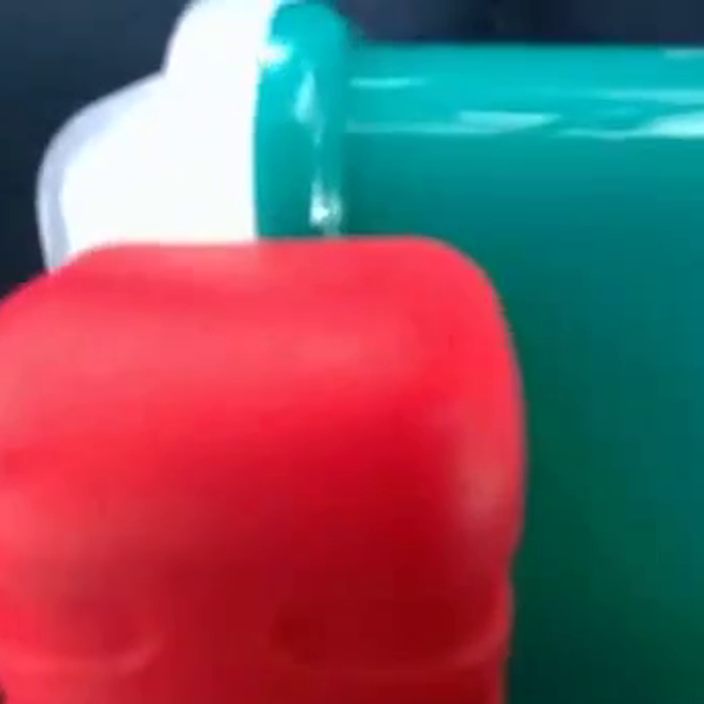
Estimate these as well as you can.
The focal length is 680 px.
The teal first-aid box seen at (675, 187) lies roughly 2.7 inches from the fingertips.
